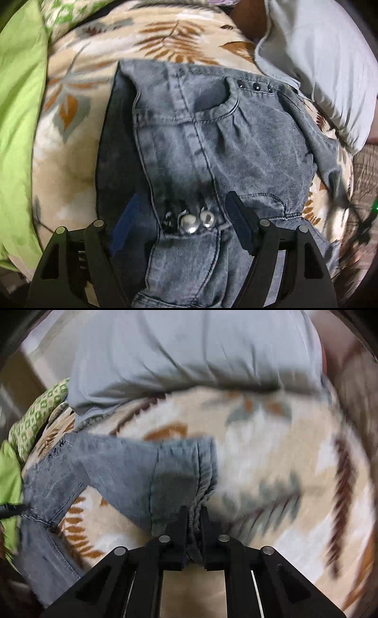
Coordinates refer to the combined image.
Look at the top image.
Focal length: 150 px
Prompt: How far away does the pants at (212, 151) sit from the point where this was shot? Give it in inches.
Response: 5.5 inches.

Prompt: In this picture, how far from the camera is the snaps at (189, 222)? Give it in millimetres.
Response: 113 millimetres.

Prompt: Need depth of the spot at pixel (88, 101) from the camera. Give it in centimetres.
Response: 13.8 centimetres.

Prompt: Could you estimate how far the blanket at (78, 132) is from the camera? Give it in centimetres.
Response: 12.8 centimetres.

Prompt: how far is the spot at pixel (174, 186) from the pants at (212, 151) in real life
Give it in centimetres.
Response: 5.1 centimetres.

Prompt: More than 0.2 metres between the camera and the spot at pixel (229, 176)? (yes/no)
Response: No.

